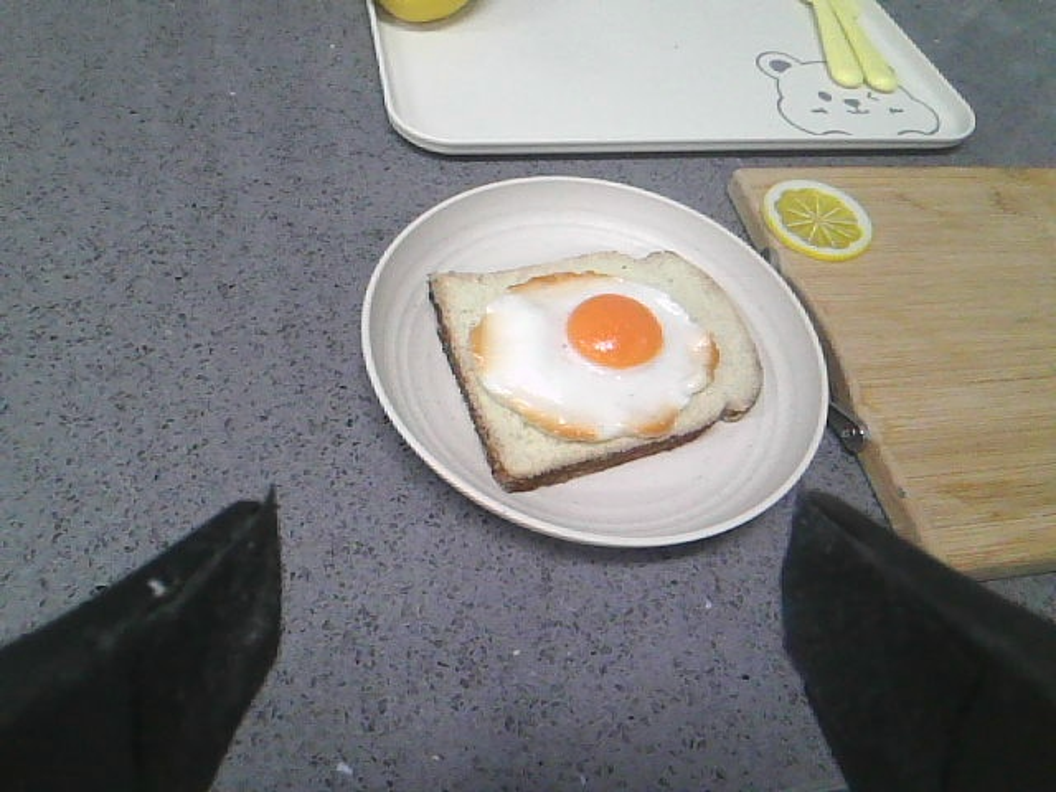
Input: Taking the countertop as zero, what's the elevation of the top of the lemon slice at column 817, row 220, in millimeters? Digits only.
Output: 18
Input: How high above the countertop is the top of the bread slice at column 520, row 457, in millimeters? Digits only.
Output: 21
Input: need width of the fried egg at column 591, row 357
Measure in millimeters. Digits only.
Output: 97
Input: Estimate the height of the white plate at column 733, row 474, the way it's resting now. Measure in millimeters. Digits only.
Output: 25
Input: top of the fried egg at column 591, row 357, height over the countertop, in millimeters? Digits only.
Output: 31
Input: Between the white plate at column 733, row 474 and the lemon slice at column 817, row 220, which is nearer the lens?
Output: white plate
